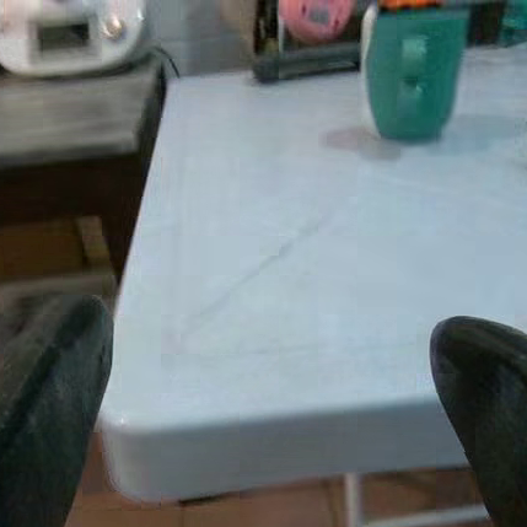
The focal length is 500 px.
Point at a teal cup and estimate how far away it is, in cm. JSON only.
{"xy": [412, 75], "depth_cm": 37.3}
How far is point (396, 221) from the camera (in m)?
0.30
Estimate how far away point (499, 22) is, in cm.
76.4
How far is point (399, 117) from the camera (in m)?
0.40
